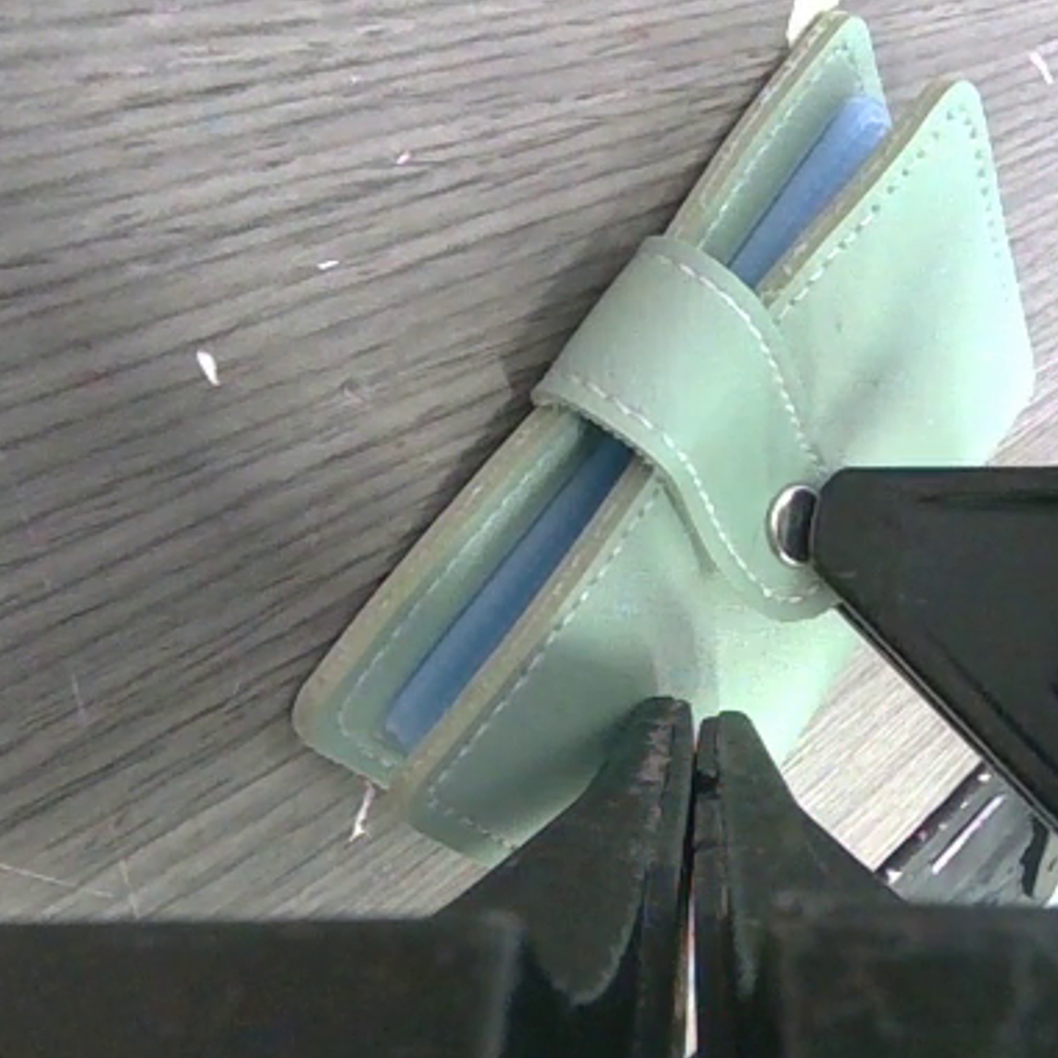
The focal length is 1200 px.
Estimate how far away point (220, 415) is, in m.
0.101
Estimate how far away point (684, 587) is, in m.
0.135
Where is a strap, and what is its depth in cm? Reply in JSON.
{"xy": [667, 370], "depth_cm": 12.3}
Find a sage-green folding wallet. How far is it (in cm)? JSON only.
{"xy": [848, 365], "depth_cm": 14.2}
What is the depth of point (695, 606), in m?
0.138
